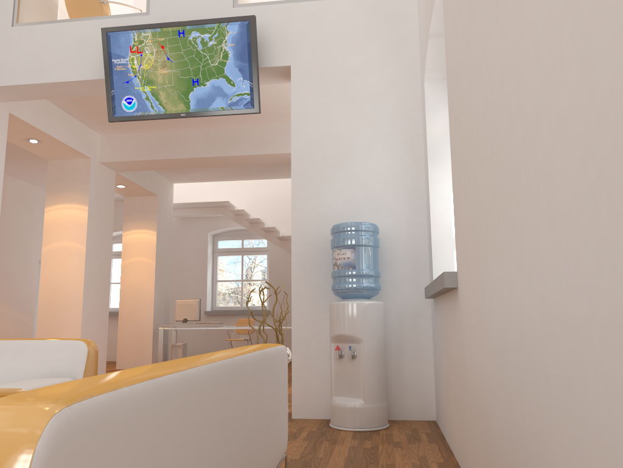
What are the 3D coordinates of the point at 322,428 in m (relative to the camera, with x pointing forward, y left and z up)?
(3.87, -0.08, -1.39)

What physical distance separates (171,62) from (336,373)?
118 inches

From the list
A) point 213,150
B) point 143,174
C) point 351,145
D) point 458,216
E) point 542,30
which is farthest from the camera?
point 143,174

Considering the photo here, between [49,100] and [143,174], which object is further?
[143,174]

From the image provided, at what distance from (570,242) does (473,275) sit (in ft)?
3.92

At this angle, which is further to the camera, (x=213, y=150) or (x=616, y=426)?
(x=213, y=150)

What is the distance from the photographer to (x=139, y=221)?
952 cm

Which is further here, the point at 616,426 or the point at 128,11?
the point at 128,11

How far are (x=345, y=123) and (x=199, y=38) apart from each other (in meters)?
1.46

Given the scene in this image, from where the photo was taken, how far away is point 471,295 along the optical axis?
2.29m

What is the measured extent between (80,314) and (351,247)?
4594mm

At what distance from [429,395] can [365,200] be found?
1628mm

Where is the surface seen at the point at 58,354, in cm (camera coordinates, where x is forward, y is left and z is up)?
(345, 161, -77)

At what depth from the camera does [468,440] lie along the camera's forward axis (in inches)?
99.3

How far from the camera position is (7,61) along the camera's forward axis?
5158mm

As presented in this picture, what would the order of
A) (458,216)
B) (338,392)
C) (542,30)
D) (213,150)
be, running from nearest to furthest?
1. (542,30)
2. (458,216)
3. (338,392)
4. (213,150)

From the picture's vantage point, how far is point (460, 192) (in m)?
2.51

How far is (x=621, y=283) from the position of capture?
0.85 m

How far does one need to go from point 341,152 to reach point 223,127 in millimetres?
3253

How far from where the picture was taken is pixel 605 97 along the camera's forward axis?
2.92 ft

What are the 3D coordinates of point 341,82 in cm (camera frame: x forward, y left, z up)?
(468, -26, 131)

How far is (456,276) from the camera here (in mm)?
2708

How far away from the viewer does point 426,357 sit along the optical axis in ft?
13.8
